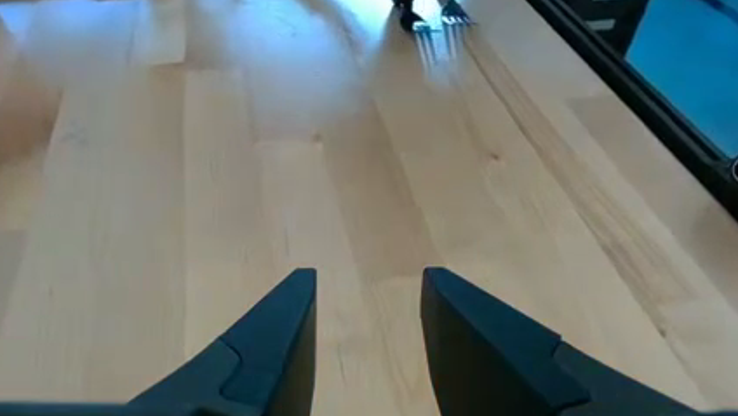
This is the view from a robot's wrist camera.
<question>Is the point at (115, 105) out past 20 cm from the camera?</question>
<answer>Yes.</answer>
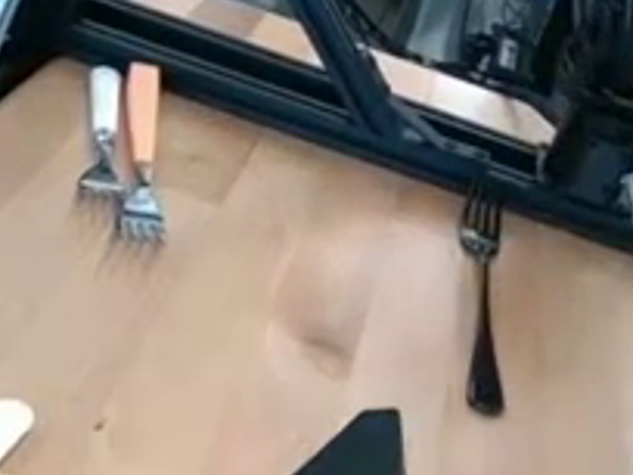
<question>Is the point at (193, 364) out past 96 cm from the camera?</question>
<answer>No.</answer>
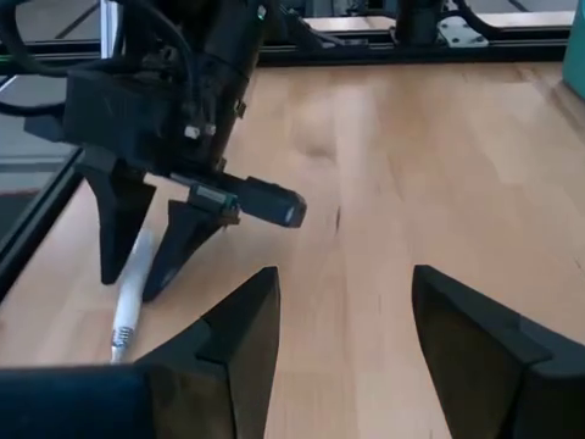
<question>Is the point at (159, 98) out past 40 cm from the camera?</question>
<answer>No.</answer>
